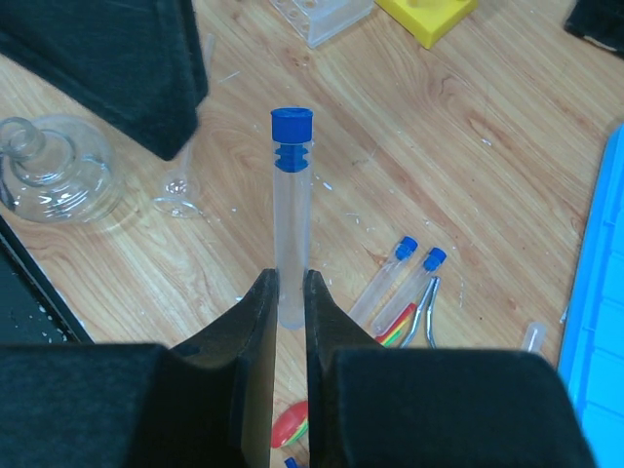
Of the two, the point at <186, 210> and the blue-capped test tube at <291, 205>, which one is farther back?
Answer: The point at <186, 210>.
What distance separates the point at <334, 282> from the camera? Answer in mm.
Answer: 296 millimeters.
